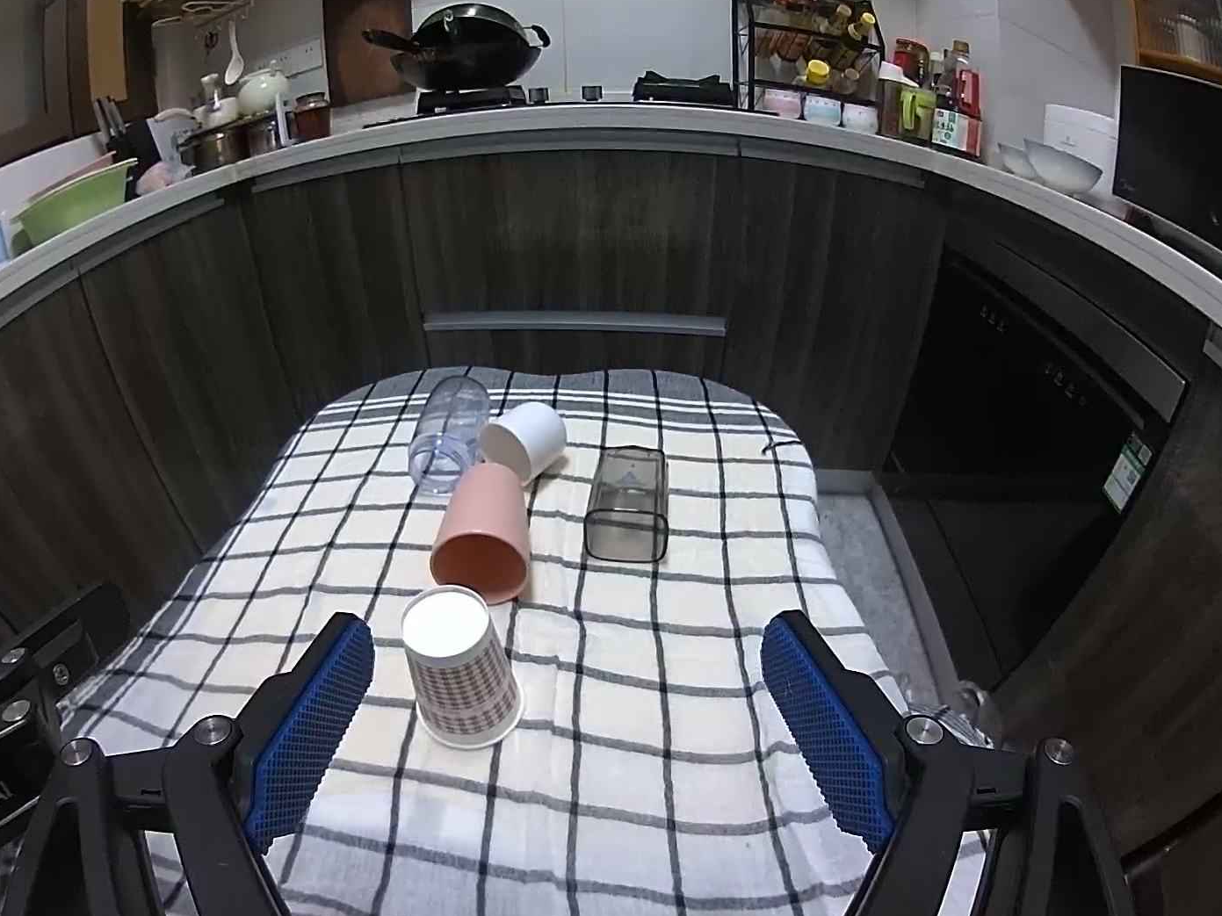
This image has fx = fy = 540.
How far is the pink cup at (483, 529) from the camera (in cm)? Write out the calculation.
True size ≈ 7.0 cm
Edges: (445, 515), (530, 547)
Size in the image = √((530 − 445)² + (547 − 515)²) = 91 px
Distance from the camera = focal length × true size / size in the image = 540 × 7.0 / 91 = 41.5 cm
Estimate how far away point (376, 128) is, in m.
0.770
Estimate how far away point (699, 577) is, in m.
0.428
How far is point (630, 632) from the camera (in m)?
0.388
